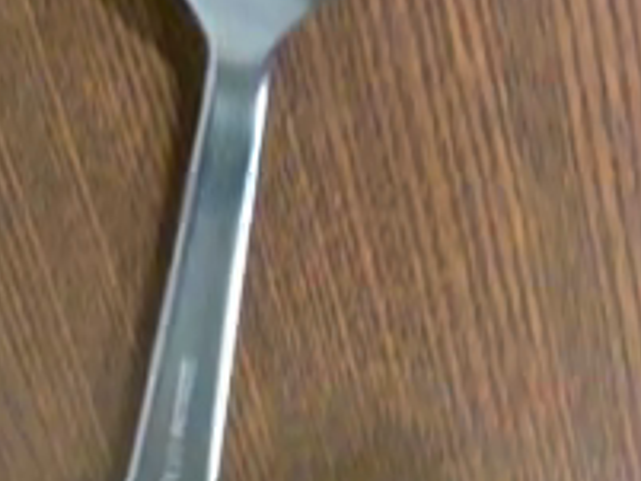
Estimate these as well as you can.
Measured point to point, the fork at [247, 7] and point [610, 160] are 5.0 cm apart.
Point [333, 122] lies at roughly 13.3 cm from the camera.
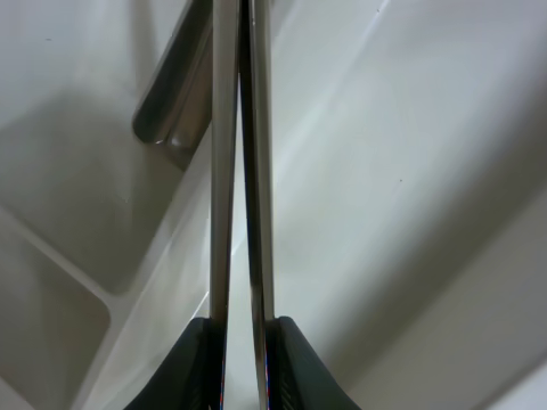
Measured point to point, the utensil handle at [171, 104] and point [0, 64] are 10.2 cm apart.
The utensil handle at [171, 104] lies at roughly 15.4 cm from the camera.
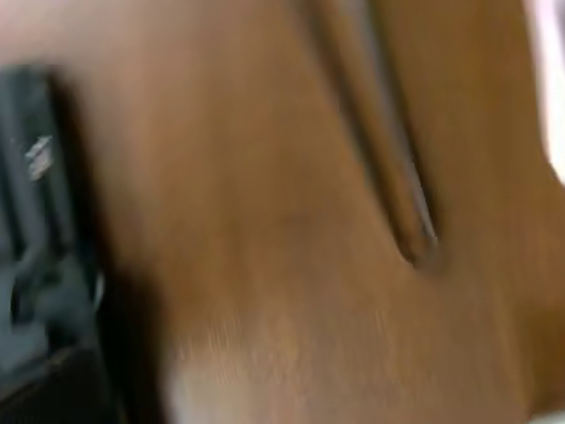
Measured point to point, point [464, 251] and the white knife at [558, 56] are 12.2 cm apart.
Point [217, 62] lies at roughly 27.6 cm from the camera.
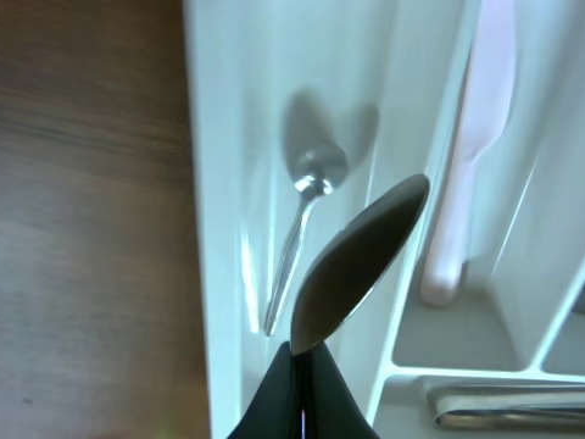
Measured point to point, the tray wall at [215, 245] and point [461, 204] are 13.1 cm apart.
The tray wall at [215, 245] lies at roughly 17.7 cm from the camera.
